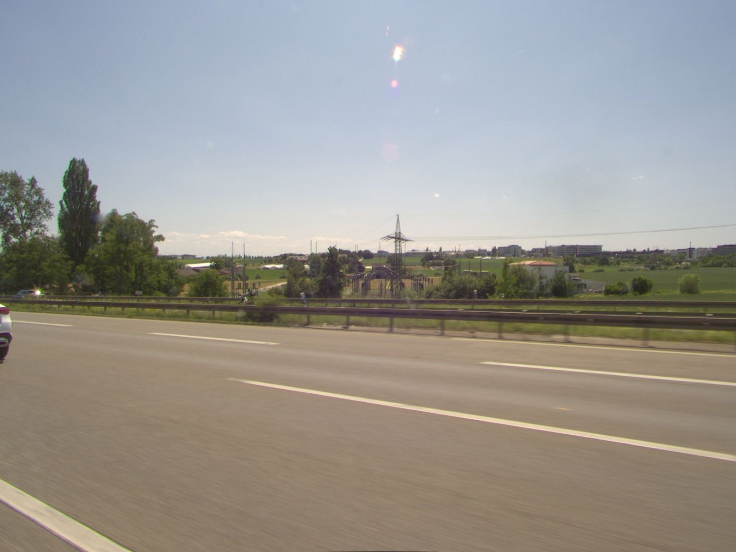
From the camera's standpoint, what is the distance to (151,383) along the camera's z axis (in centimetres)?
726

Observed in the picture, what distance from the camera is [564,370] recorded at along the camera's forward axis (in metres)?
8.23

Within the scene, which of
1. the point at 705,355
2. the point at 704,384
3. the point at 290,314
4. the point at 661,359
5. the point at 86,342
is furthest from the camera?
the point at 290,314

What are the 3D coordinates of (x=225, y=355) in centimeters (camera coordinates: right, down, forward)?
(-319, 172, 1018)

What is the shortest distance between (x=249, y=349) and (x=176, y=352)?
164 centimetres

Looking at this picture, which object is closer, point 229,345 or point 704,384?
point 704,384

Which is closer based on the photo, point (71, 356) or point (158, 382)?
point (158, 382)

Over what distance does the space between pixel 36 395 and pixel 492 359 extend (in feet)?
26.0

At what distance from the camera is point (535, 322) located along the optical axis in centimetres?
1325

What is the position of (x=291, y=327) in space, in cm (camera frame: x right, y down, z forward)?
(-295, 194, 1764)

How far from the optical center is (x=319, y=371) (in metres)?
8.26

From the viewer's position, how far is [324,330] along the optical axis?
16.2 m

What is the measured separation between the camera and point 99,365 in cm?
902

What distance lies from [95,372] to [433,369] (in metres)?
6.13

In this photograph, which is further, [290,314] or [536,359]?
[290,314]

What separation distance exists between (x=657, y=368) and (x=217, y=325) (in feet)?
51.0

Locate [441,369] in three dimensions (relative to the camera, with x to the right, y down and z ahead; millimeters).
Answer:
(1382, 1676, 8371)

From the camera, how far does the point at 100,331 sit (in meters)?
16.0

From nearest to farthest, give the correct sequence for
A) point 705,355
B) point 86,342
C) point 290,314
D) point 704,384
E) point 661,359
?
1. point 704,384
2. point 661,359
3. point 705,355
4. point 86,342
5. point 290,314

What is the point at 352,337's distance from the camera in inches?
554

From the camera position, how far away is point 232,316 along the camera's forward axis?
2075cm

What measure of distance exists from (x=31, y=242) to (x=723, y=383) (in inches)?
3849

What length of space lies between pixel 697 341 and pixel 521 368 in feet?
26.7
